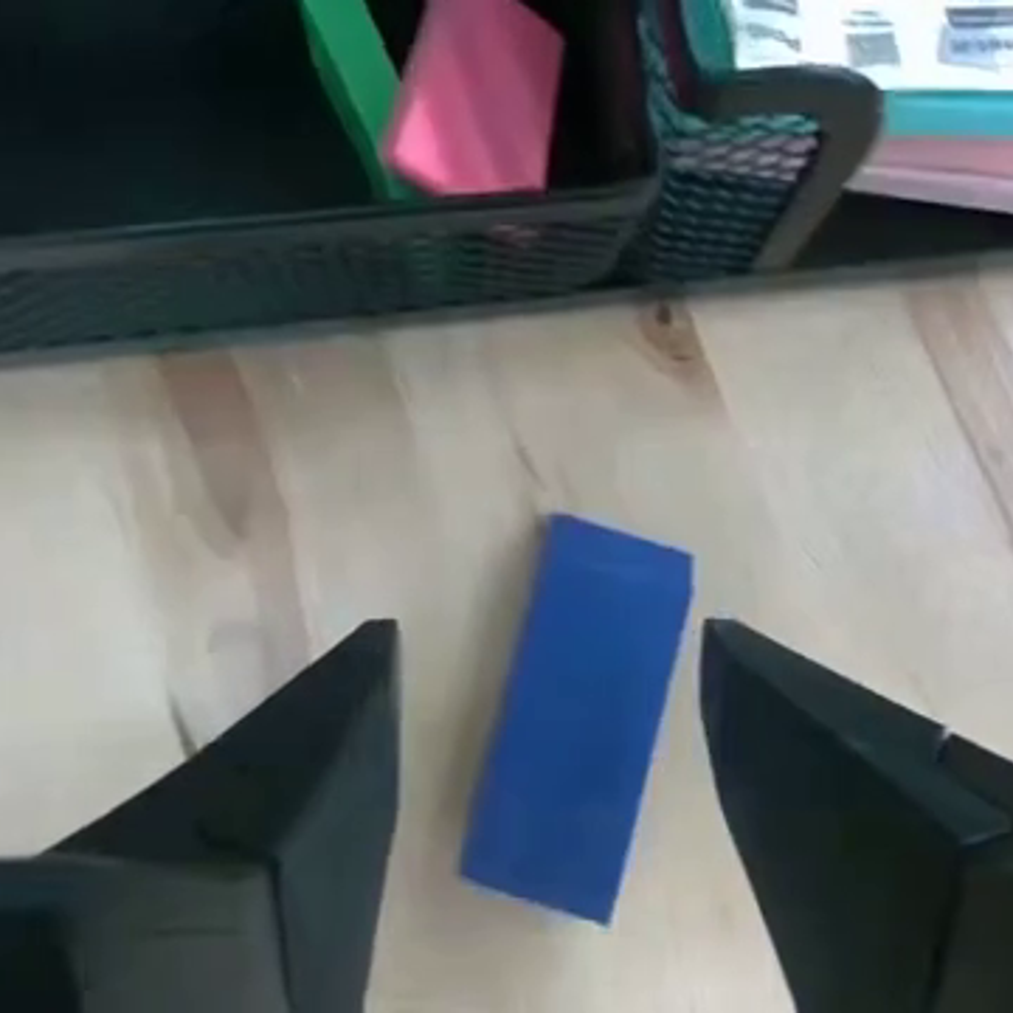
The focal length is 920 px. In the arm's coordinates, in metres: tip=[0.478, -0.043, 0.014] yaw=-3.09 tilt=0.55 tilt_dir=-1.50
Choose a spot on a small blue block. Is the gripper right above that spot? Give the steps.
Small blue block: pixel (581, 713)
Where the gripper would land: (566, 657)
Gap right in the image ≈ 0.002 m
Gap up in the image ≈ -0.007 m
Image right, in the arm's axes = (cos(yaw), sin(yaw)) = (cos(-3.09), sin(-3.09)) = (-0.999, -0.052)
Image up, in the arm's axes = (-sin(yaw), cos(yaw)) = (0.052, -0.999)
Move = gap right × image right + gap up × image up = 0.002 × (-0.999, -0.052) + (-0.007) × (0.052, -0.999) = (-0.002, 0.007) m
New position = tip + move = (0.478, -0.043) + (-0.002, 0.007) = (0.476, -0.036) m
Distance to move = √((-0.002)² + 0.007²) = 0.007 m
Lined up (within 0.02 m)? 0.007 < 0.02, so yes
